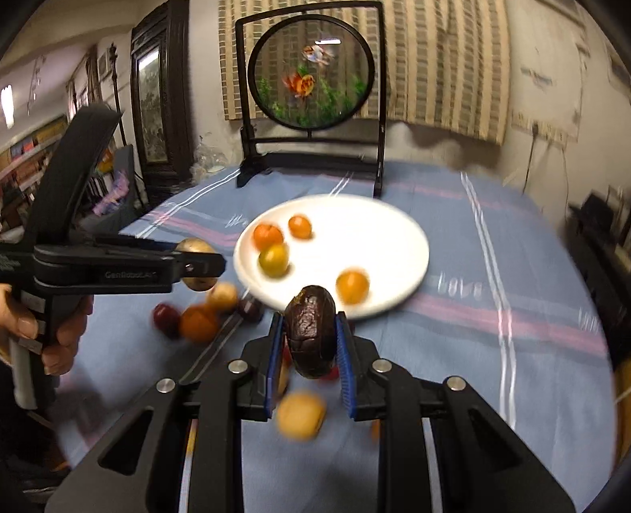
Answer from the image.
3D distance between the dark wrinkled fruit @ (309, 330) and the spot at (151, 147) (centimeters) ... 196.0
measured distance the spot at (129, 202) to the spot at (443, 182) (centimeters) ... 211.9
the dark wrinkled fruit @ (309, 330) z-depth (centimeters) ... 10.5
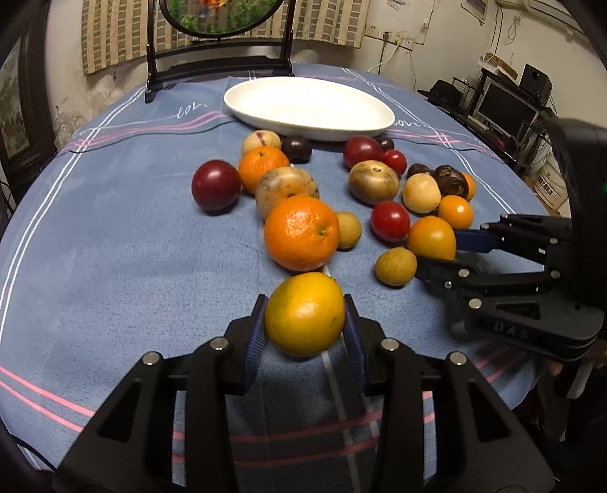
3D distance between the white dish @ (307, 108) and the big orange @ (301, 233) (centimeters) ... 29.4
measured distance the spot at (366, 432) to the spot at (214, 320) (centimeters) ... 10.2
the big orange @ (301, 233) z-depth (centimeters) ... 12.5
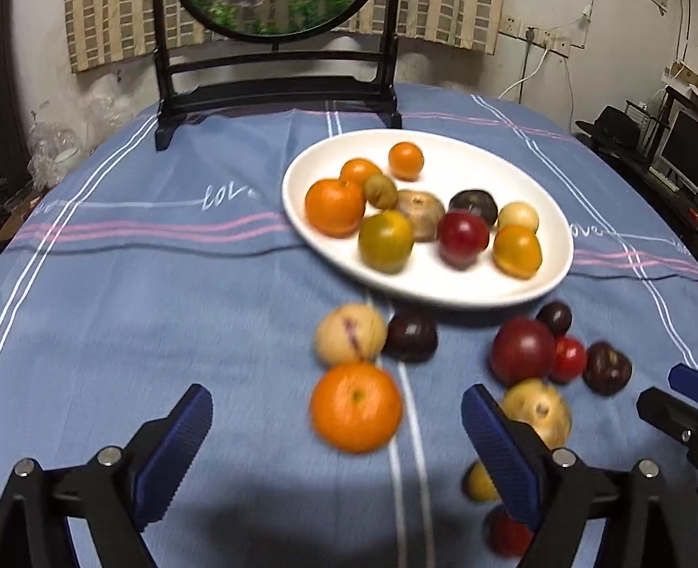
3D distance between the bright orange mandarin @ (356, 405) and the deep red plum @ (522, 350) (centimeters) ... 9.8
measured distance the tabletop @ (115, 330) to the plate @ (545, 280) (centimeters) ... 30.3
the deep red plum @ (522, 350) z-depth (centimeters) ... 16.9
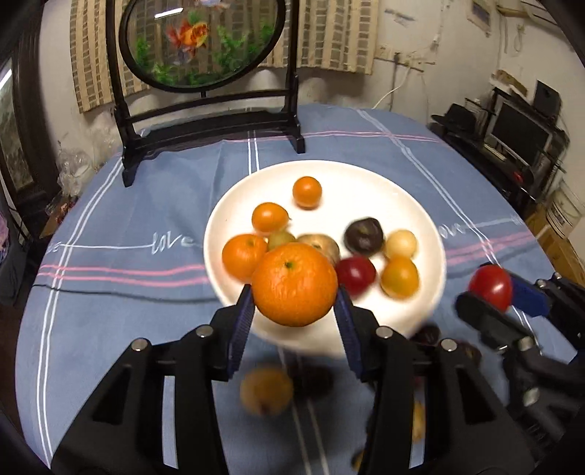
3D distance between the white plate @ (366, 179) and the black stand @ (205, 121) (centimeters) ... 31.7
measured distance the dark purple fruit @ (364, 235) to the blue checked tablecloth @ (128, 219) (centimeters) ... 31.6
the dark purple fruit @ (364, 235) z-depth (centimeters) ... 22.5
